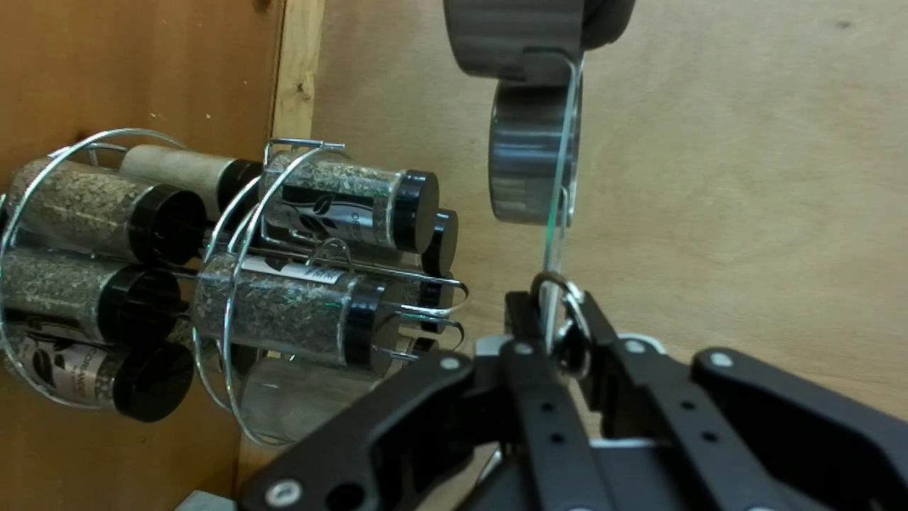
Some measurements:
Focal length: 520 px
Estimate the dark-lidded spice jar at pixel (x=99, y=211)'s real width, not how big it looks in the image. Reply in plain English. Around 4.1 cm across.
